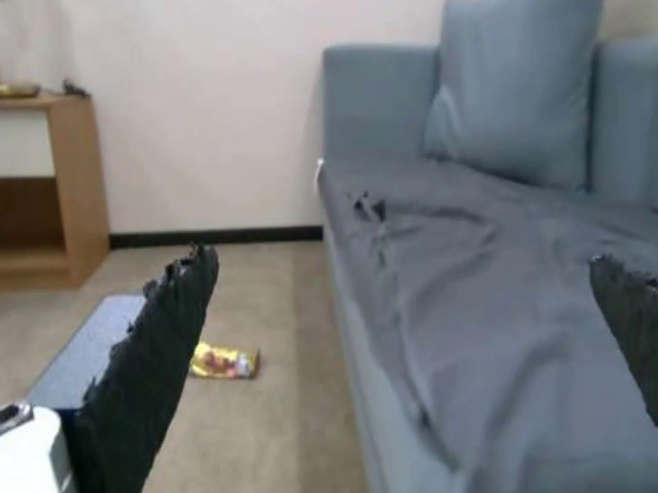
Which has the larger depth value, point x=338, y=172 or point x=389, y=117? Point x=389, y=117.
What's the distance to point x=276, y=364 from the camera position in cm? A rough figure will do. Write numbers in words. One hundred fourteen centimetres.
What is the direct line distance between point x=565, y=209 and point x=589, y=318 in cm? A rough figure will do. Write numbers in words. Forty-seven centimetres.
Is it the case that point x=72, y=266 lies farther from the camera than point x=538, y=355? Yes or no? Yes.
Need depth of point x=565, y=209 from the camera. (in cm) A rough figure will do. Write numbers in words. Ninety-two centimetres.
Depth reading at point x=589, y=318 in cm? A rough figure will do. Write numbers in words. Fifty-one centimetres.
What's the as-the-crow-flies distance from point x=72, y=266 to point x=276, y=364 in cm? A rough figure will do. Write numbers in words. Eighty centimetres.
